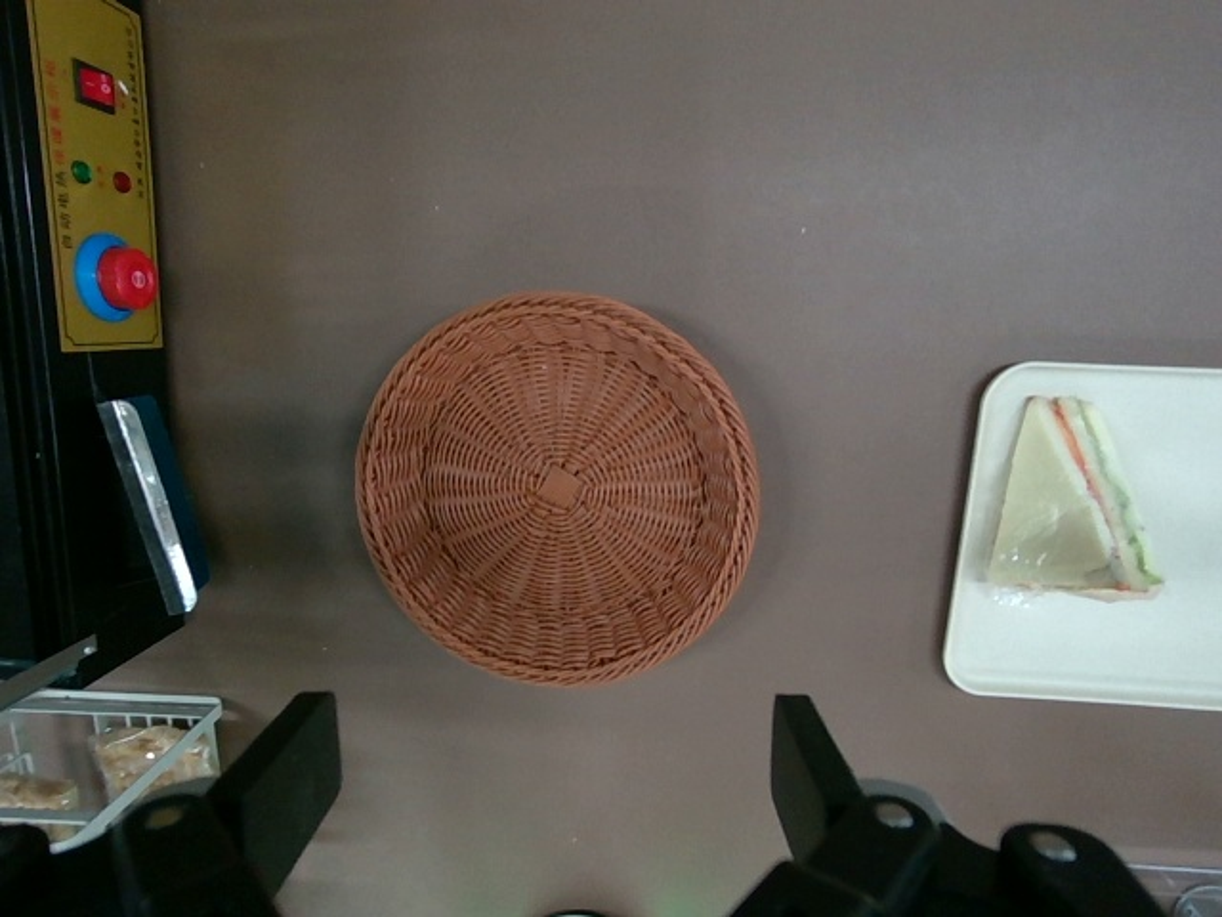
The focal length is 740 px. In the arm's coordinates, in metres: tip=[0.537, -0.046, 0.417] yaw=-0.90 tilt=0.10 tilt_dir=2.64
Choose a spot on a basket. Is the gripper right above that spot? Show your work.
Basket: at (556, 490)
Spot straight below the gripper: (645, 429)
Gap right in the picture ≈ -0.069 m
Gap up in the picture ≈ -0.048 m
Picture right, in the arm's axes = (cos(yaw), sin(yaw)) = (cos(-0.90), sin(-0.90)) = (0.622, -0.783)
Picture up, in the arm's axes = (-sin(yaw), cos(yaw)) = (0.783, 0.622)
Move = gap right · picture right + gap up · picture up = -0.069 · (0.622, -0.783) + (-0.048) · (0.783, 0.622) = (-0.081, 0.024) m
New position = tip + move = (0.537, -0.046) + (-0.081, 0.024) = (0.456, -0.022) m
Distance to move = √((-0.081)² + 0.024²) = 0.084 m
Lined up (within 0.02 m)? 0.084 ≥ 0.02, so no
